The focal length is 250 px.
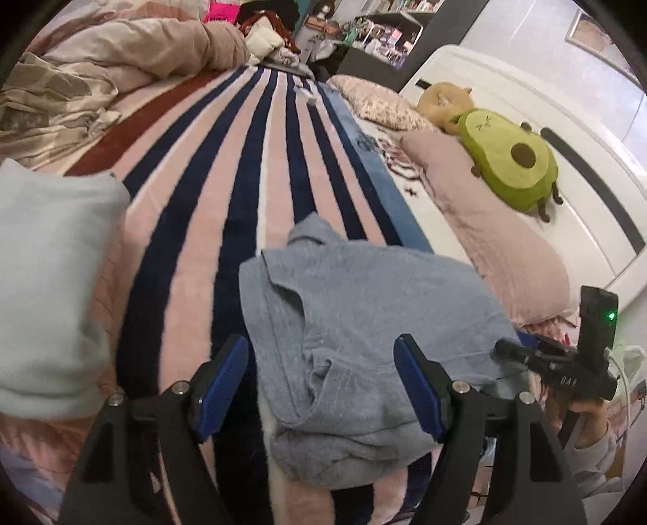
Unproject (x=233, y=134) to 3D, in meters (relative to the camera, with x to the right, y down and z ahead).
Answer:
(-0.151, -0.235, 0.357)

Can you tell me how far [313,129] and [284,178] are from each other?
10.70 inches

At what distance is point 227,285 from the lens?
0.190 meters

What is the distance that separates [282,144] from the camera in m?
0.394

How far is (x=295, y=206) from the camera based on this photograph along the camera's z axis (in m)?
0.292

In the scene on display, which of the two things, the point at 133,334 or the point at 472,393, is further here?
the point at 133,334

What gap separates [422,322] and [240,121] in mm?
464

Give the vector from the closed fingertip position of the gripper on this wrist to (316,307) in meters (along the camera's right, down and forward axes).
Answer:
(-0.004, -0.010, 0.041)

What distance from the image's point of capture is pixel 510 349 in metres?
0.188

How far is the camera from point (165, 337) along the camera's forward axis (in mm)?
143

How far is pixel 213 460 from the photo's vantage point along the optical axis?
4.29 inches

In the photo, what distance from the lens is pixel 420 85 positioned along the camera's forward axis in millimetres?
1018

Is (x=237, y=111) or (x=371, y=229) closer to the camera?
(x=371, y=229)

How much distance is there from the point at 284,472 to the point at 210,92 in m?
0.732

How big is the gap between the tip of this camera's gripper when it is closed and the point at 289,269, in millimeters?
74

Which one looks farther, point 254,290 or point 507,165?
point 507,165

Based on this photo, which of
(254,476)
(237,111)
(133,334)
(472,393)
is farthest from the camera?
(237,111)

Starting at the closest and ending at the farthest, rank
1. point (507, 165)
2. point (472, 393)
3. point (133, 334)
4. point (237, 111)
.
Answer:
point (472, 393) < point (133, 334) < point (237, 111) < point (507, 165)

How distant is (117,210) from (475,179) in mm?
710

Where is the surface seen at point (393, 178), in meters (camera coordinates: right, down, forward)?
(0.152, -0.198, 0.486)

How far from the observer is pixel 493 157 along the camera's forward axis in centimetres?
52.5

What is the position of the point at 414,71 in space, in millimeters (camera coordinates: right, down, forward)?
(561, -1209, 1050)

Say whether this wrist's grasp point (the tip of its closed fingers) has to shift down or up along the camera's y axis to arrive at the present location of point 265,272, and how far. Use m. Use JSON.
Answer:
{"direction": "up", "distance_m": 0.034}

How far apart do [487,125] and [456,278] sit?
64.1 centimetres

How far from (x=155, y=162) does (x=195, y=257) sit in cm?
17.4

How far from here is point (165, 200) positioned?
0.704ft

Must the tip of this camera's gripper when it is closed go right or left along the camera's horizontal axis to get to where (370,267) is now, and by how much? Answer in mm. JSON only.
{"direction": "right", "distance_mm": 43}
